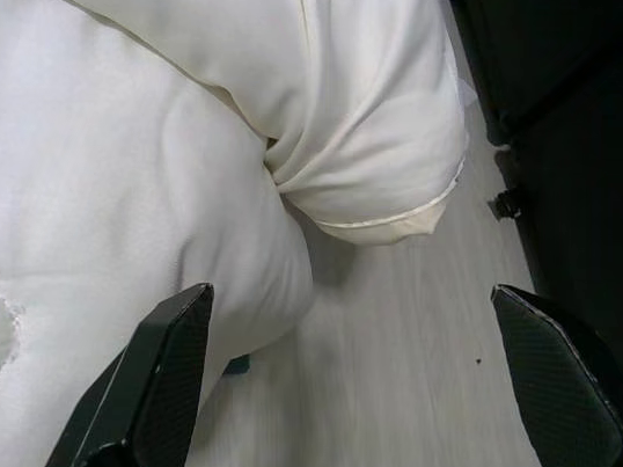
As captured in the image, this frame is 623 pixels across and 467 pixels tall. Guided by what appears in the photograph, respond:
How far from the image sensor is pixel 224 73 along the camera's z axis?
0.165 m

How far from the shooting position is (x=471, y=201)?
32.05 inches

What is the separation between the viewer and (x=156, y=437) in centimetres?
7.6

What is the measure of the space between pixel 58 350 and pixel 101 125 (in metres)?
0.066

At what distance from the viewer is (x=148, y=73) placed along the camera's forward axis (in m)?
0.154

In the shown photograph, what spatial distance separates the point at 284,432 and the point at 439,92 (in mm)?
461

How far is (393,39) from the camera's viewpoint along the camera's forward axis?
19.5cm

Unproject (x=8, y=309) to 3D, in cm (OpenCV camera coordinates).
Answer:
(-7.0, 1.8, 10.8)

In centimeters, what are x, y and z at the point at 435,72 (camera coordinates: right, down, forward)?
(5.7, -7.4, 21.6)

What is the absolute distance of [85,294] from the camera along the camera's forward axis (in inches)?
4.63

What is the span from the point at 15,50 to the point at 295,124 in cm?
9.7

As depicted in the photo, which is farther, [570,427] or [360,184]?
[360,184]

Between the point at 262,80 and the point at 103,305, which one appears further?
the point at 262,80

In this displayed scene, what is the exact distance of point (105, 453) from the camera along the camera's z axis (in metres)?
0.066

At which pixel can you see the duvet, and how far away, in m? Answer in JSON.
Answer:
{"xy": [121, 197], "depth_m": 0.133}

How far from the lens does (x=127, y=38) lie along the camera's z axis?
0.156 m

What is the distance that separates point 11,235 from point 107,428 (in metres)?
0.067

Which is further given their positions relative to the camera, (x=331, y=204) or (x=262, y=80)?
(x=331, y=204)
